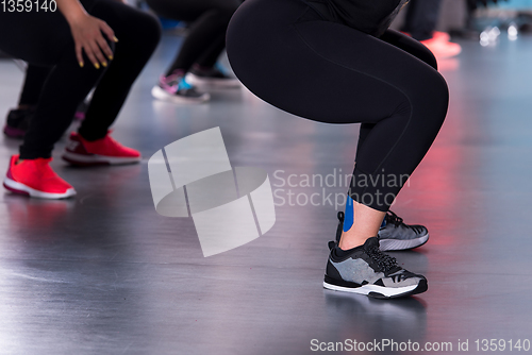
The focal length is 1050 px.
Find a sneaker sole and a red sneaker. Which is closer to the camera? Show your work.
Sneaker sole: pixel (381, 290), depth ≈ 230.1 cm
Red sneaker: pixel (98, 151), depth ≈ 345.0 cm
Depths: 230.1 < 345.0
Closer: sneaker sole
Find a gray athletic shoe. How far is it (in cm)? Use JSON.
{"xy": [370, 273], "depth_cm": 232.2}
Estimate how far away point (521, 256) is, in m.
2.531
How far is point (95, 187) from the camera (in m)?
3.183
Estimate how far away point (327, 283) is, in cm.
234.6
